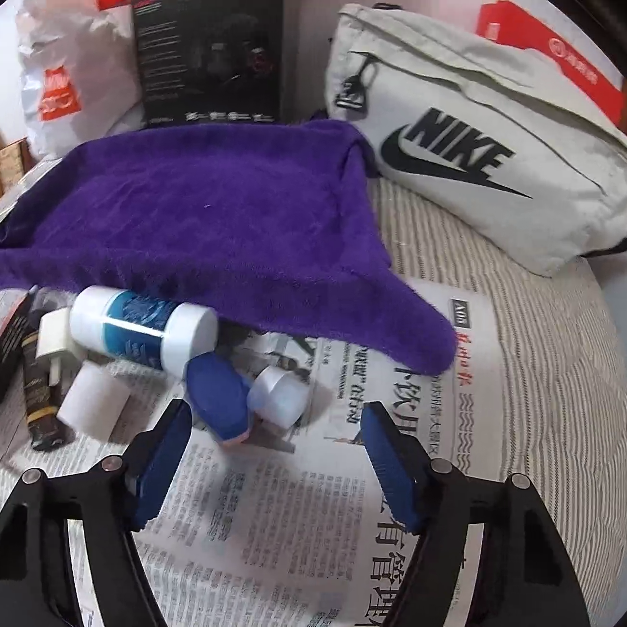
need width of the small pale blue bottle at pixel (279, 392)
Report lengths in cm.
2.6 cm
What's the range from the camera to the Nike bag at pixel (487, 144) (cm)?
16.2 cm
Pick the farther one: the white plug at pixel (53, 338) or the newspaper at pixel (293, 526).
The white plug
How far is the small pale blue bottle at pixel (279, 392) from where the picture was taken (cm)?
12.7 cm
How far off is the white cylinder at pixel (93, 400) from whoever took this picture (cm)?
11.4 cm
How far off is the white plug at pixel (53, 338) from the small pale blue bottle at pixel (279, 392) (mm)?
124 mm
